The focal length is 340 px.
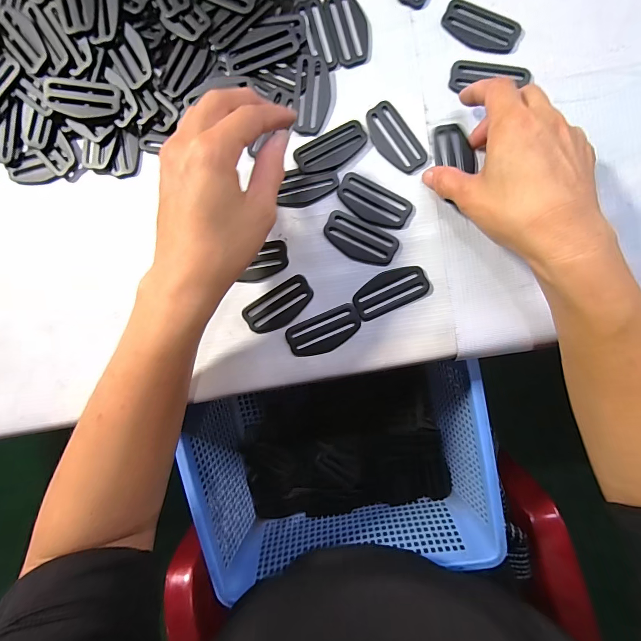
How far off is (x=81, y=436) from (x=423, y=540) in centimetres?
34.7

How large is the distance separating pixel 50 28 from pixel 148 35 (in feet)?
0.250

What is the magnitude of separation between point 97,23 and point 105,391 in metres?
0.285

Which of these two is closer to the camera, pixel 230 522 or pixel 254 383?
pixel 254 383

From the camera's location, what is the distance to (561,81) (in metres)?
0.262

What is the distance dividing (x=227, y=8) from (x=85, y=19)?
0.364 ft

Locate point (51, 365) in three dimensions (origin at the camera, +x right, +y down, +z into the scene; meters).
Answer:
(-0.235, 0.040, 0.295)

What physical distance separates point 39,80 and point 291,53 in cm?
20.2

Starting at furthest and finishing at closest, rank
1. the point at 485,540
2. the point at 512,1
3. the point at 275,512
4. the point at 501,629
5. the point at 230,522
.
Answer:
the point at 275,512 → the point at 230,522 → the point at 485,540 → the point at 512,1 → the point at 501,629

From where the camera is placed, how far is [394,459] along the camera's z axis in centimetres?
41.6

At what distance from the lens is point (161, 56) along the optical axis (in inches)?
10.69

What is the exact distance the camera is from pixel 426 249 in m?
0.268

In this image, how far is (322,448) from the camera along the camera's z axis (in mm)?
422

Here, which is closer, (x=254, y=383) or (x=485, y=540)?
(x=254, y=383)

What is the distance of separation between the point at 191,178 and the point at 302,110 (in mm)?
148

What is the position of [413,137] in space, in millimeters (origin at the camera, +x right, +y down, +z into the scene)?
(74, -145, 268)

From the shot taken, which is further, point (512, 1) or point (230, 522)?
point (230, 522)

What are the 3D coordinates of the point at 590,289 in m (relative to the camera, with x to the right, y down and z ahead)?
(0.147, -0.017, 0.184)

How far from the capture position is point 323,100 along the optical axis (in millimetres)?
273

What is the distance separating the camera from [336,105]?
0.273 m

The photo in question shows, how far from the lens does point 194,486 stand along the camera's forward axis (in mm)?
341

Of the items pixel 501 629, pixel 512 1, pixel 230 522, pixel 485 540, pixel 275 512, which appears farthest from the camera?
pixel 275 512

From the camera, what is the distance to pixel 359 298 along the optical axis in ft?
0.888
